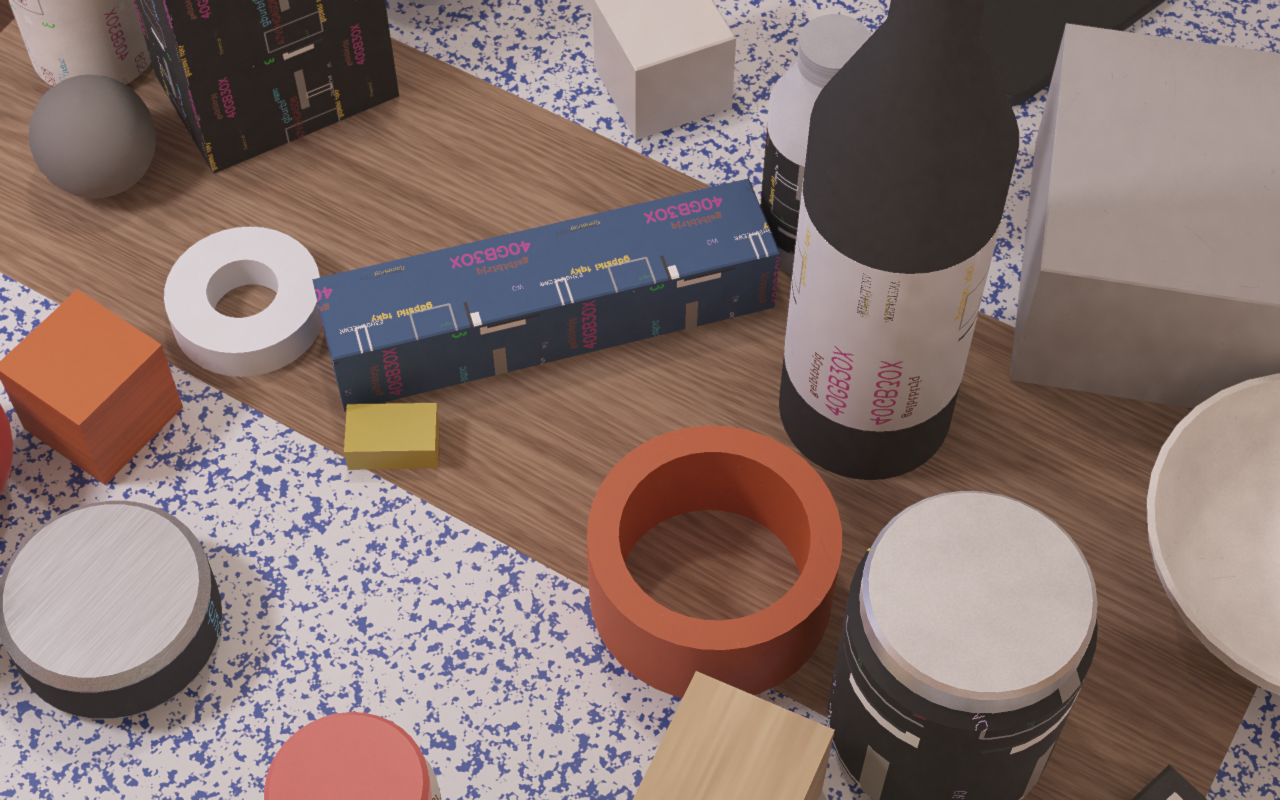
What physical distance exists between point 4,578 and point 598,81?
374 millimetres

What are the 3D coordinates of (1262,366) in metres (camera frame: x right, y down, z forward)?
(0.262, -0.014, 0.854)

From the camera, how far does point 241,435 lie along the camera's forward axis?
0.882 m

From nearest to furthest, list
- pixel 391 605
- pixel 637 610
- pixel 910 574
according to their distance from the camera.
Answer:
pixel 910 574, pixel 637 610, pixel 391 605

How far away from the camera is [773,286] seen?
903 mm

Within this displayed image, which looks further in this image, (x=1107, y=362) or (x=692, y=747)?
(x=1107, y=362)

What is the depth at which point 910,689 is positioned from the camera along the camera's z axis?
0.705 m

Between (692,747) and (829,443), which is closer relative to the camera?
(692,747)

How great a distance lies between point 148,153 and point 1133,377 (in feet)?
1.492

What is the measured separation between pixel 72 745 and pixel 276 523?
123mm

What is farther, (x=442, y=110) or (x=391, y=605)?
(x=442, y=110)

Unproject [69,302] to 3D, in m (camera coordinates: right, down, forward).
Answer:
(-0.242, -0.041, 0.860)

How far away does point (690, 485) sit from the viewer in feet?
2.766

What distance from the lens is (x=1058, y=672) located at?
0.695 m

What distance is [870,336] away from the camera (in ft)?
2.562

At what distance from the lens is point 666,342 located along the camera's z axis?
90.9 cm

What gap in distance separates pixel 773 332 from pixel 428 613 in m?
0.204

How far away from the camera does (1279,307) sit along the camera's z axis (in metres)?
0.819

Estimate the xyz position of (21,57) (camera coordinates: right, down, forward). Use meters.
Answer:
(-0.305, -0.169, 0.999)

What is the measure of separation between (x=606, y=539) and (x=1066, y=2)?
0.399 meters

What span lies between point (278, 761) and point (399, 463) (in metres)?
0.203

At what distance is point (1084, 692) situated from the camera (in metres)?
0.817

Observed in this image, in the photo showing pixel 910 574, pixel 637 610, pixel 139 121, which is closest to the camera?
pixel 910 574
